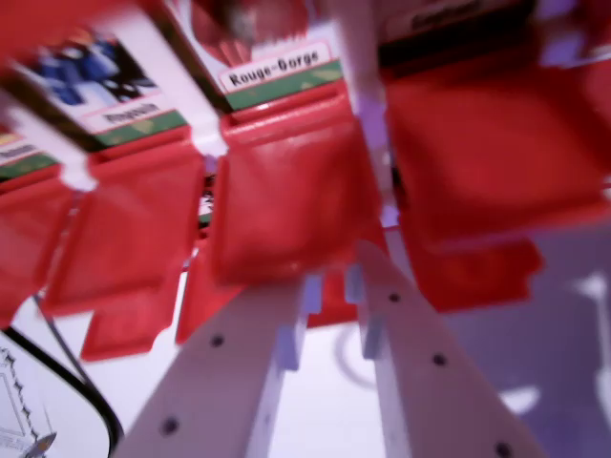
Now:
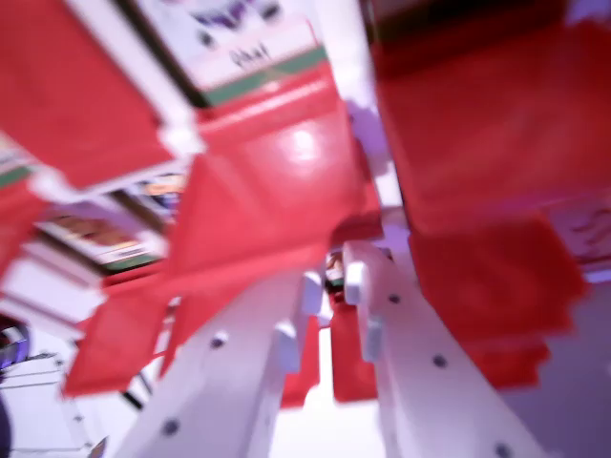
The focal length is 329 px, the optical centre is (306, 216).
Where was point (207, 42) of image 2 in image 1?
moved
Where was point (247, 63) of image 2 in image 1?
moved
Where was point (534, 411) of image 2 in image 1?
[502, 328]
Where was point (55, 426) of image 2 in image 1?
out of view
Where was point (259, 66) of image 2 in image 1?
moved
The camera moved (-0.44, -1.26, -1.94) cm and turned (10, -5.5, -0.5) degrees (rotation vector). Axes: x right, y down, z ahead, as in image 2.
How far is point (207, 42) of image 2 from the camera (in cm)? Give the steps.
Match in image 1: it moved, so can't triangulate
Depth ≈ 5.3 cm
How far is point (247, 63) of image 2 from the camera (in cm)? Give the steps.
Match in image 1: it moved, so can't triangulate
Depth ≈ 5.6 cm
